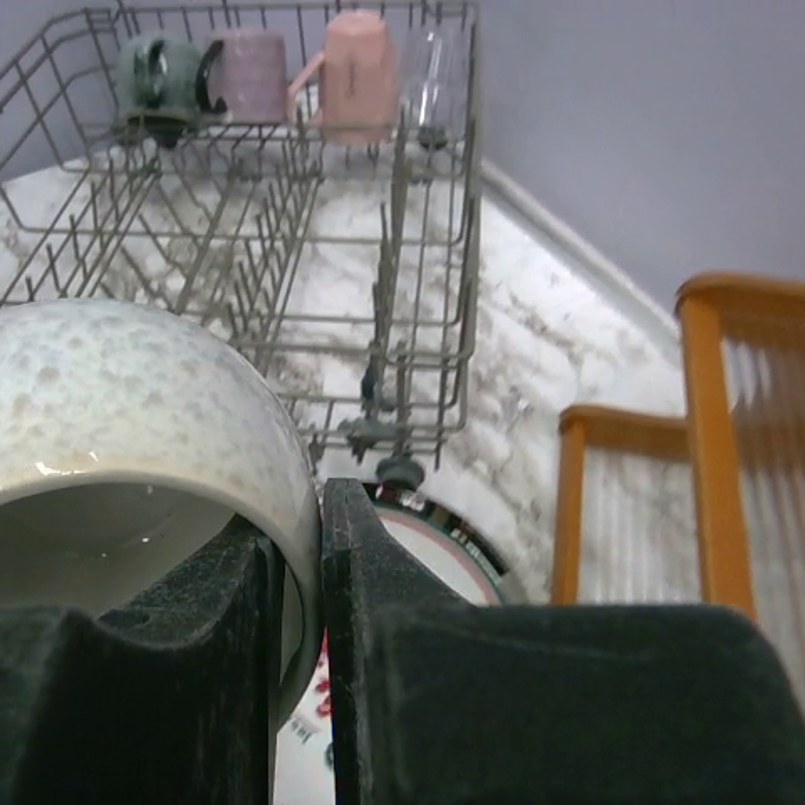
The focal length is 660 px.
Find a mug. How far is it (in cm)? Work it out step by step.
Pixel: (356, 62)
Endpoints: (296, 77), (396, 77)
Apparent size = 396 - 296 = 100 px
True size: about 10.2 cm
Depth = focal length * true size / apparent size = 660 * 10.2 / 100 = 67.3 cm
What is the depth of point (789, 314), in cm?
37.6
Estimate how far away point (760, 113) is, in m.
0.459
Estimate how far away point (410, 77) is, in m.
0.662
